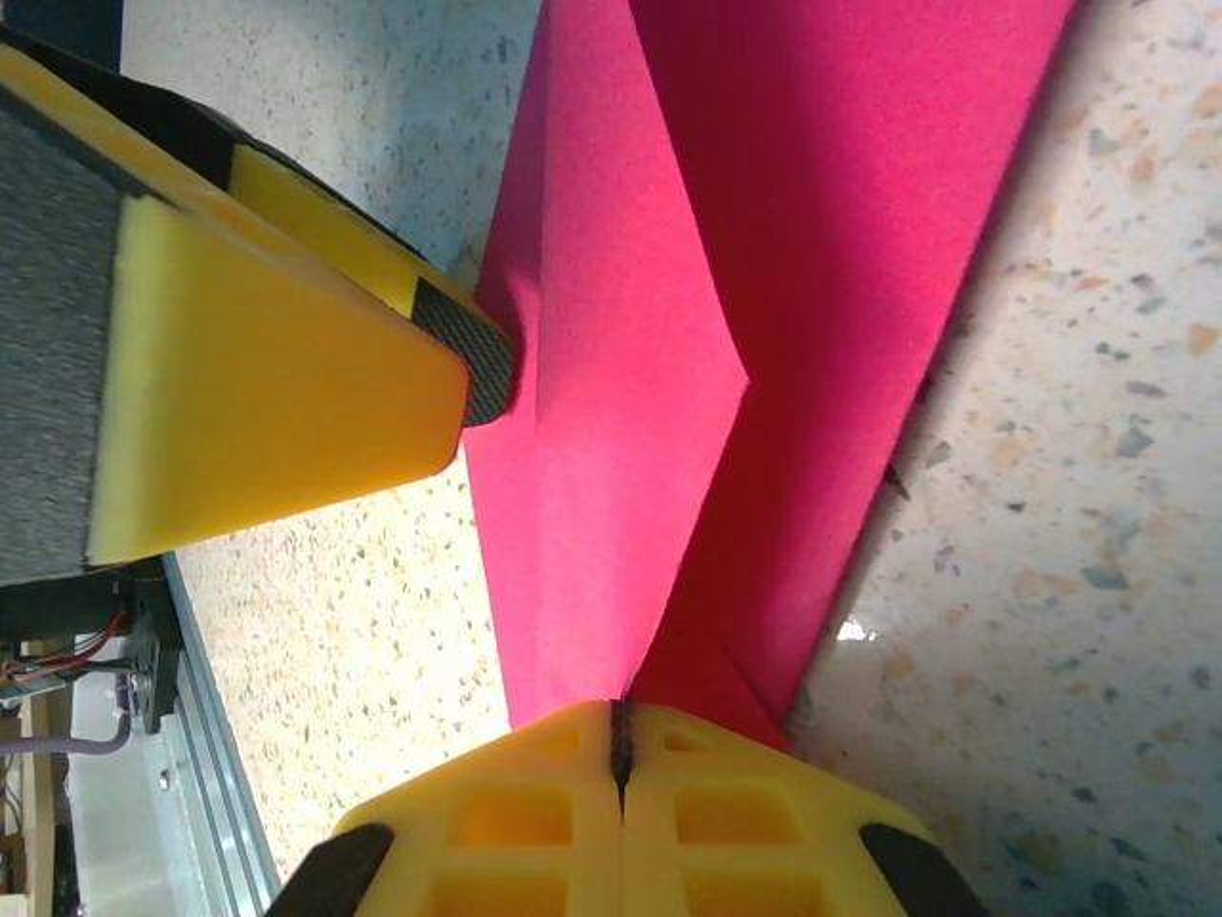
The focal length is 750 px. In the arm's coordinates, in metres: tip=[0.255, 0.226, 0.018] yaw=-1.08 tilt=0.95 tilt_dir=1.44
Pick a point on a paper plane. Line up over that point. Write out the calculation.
Paper plane: pixel (762, 285)
Spot straight below the gripper: (693, 723)
Gap right in the picture ≈ 0.023 m
Gap up in the picture ≈ 0.052 m
Picture right, in the arm's axes = (cos(yaw), sin(yaw)) = (cos(-1.08), sin(-1.08)) = (0.471, -0.882)
Picture up, in the arm's axes = (-sin(yaw), cos(yaw)) = (0.882, 0.471)
Move = gap right × picture right + gap up × picture up = 0.023 × (0.471, -0.882) + 0.052 × (0.882, 0.471) = (0.057, 0.004) m
New position = tip + move = (0.255, 0.226) + (0.057, 0.004) = (0.312, 0.230) m
Length of the move = √(0.057² + 0.004²) = 0.057 m
Lined up already (within 0.02 m)? 0.057 ≥ 0.02, so no
